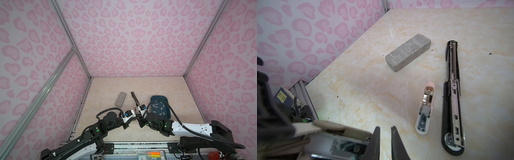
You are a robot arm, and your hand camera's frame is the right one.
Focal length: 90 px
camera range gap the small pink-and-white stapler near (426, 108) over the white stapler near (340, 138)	5.3 in
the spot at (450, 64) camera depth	9.7 in
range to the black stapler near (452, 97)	8.0 in
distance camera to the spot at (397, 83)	11.7 in
